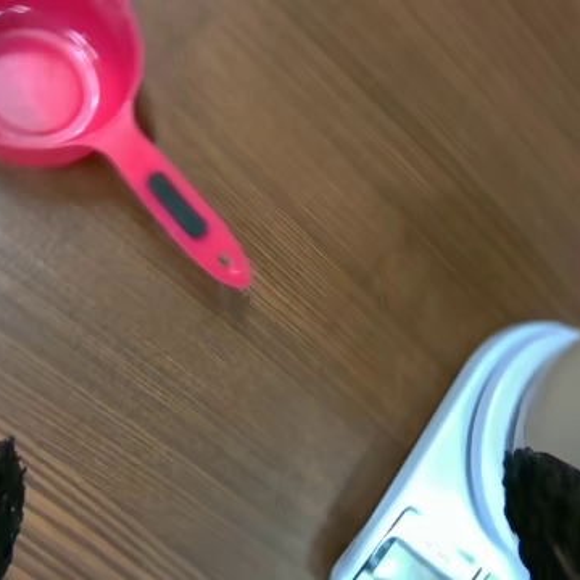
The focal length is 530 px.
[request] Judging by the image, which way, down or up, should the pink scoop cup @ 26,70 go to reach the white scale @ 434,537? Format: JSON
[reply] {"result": "down"}
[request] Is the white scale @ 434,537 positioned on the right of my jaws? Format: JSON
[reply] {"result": true}
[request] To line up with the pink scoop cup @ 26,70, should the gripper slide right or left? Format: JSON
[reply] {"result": "left"}
